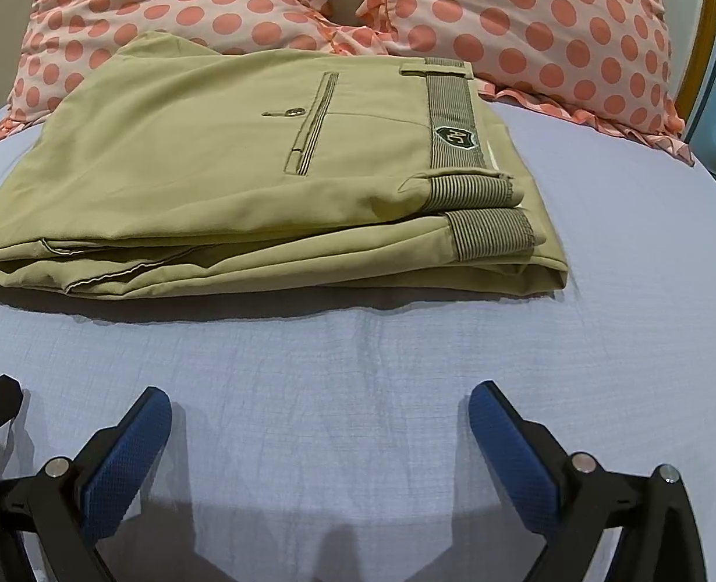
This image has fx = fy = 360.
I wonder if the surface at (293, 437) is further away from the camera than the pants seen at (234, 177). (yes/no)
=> No.
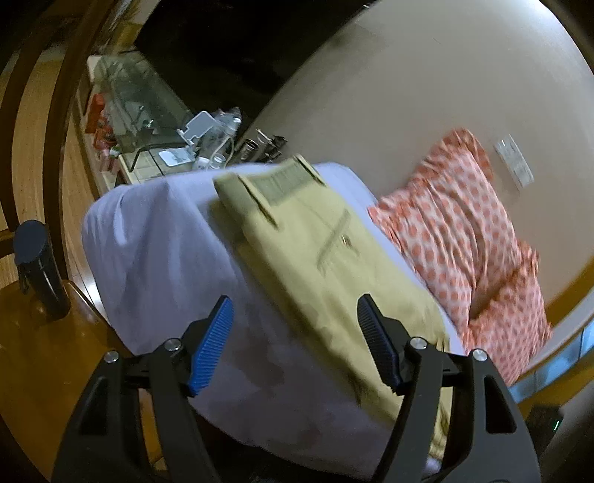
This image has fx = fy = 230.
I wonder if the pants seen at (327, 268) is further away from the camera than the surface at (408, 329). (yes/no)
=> No.
